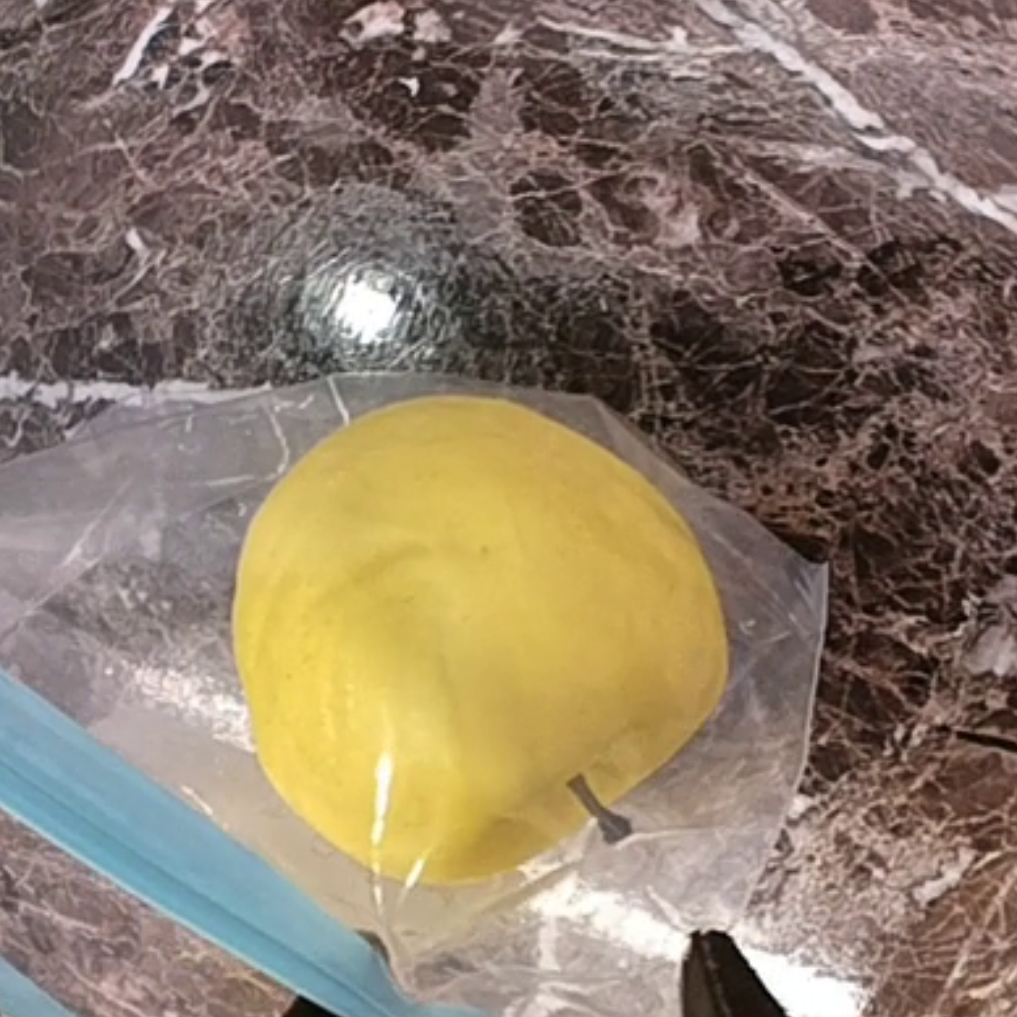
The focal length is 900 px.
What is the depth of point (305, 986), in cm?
7.6
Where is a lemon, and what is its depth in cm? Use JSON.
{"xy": [480, 622], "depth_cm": 11.0}
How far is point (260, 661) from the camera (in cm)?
12.4
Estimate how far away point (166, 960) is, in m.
0.206
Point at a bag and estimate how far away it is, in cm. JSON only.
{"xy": [14, 635], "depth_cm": 21.4}
